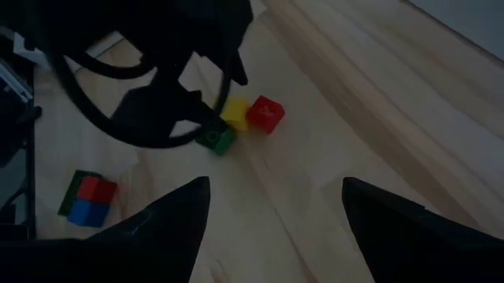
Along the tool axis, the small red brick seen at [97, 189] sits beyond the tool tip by 19 centimeters.
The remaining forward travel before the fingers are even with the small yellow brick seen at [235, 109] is 19 centimeters.
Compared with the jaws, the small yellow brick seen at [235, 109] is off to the left.
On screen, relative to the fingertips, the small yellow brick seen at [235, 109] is higher.
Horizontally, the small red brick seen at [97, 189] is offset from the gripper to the left.
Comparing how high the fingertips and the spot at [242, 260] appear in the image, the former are higher.
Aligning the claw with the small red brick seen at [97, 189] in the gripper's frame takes 22 centimeters to the left and 12 centimeters down.
